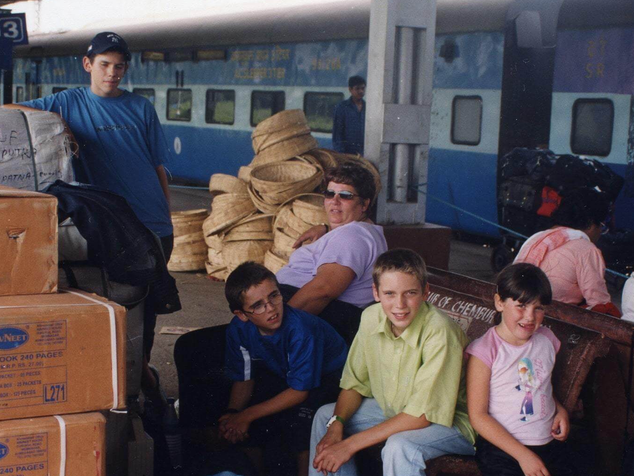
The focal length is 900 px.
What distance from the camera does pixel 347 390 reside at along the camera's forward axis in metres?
3.33

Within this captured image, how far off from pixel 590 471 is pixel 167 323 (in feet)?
12.4

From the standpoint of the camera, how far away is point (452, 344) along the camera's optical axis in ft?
10.1

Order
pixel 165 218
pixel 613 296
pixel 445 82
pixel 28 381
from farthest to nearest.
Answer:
pixel 445 82, pixel 613 296, pixel 165 218, pixel 28 381

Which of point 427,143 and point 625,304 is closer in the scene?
point 625,304

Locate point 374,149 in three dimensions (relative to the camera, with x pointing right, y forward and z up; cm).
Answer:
(41, 646, 63)

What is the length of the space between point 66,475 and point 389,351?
122 cm

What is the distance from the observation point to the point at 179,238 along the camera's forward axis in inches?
331

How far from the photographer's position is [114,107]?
4098mm

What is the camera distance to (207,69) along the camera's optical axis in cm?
1488

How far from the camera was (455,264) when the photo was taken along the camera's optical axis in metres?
9.37

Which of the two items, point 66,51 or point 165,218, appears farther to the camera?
point 66,51

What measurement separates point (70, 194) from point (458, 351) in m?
1.48

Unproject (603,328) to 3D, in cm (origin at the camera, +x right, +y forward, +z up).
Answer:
(104, 331, -33)

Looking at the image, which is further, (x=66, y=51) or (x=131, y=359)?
(x=66, y=51)

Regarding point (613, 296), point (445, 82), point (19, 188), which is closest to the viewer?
point (19, 188)

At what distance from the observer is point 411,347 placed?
3107 mm

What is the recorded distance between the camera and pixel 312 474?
3.25 m

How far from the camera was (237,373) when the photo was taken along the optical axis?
3.62m

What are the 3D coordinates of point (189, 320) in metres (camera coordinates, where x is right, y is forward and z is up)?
(-0.94, 6.60, -0.61)

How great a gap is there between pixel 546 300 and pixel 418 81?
371 centimetres

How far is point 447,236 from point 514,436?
3583 mm

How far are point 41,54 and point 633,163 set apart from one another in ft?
50.7
